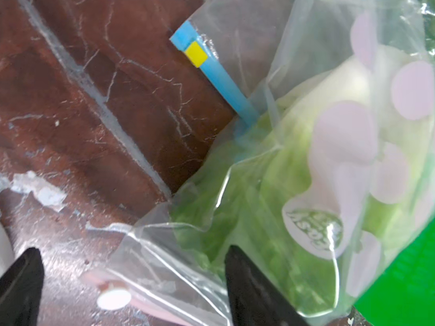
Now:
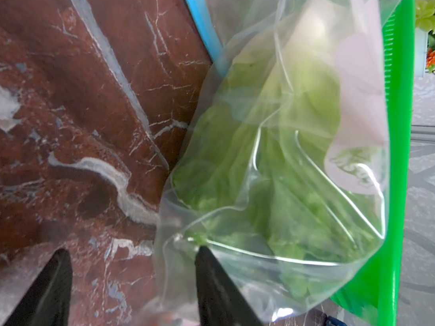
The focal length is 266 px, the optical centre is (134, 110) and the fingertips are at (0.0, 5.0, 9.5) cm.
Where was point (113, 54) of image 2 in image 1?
[136, 147]
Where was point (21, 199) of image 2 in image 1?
[68, 250]
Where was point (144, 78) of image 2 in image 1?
[166, 158]
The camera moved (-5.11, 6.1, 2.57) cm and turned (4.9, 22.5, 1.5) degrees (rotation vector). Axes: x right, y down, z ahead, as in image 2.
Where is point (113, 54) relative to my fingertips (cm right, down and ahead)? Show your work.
Same point in image 1: (136, 147)
Lens distortion: small
With the camera's turn undone = (136, 147) rotated by (-4.9, -22.5, -1.5) degrees = (27, 176)
Parallax in y = 176 - 54 = 122 px
Pixels from centre = 176 - 110 = 66 px
Depth = (focal length * move down - pixels from centre * move ahead) / parallax = (266 * 6.1 - 66 * 2.57) / 122 = (1622.6 - 169.62) / 122 = 1452.98 / 122 = 11.9 cm
Right of the camera ≈ -1.0 cm
Down from the camera ≈ -2.3 cm
From the fingertips = (right, down, depth) - fingertips = (-1.0, -2.3, 11.9) - (0.0, 5.0, 9.5) = (-1.0, -7.3, 2.4) cm
Between the fingers? no
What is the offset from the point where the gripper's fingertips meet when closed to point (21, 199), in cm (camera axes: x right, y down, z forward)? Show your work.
Same point in image 1: (68, 250)
Lens distortion: small, but non-square pixels can throw off triangulation
Depth by eye ≈ 9.8 cm
Right of the camera ≈ -4.2 cm
Down from the camera ≈ 3.1 cm
From the fingertips = (right, down, depth) - fingertips = (-4.2, 3.1, 9.8) - (0.0, 5.0, 9.5) = (-4.2, -1.9, 0.3) cm
Between the fingers? maybe
